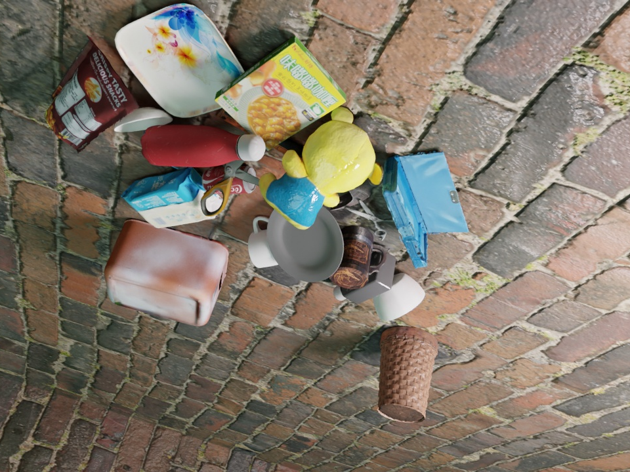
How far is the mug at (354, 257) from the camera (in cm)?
124.9
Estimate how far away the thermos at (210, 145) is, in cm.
104.2
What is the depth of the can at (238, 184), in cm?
117.0
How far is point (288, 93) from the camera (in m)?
0.954
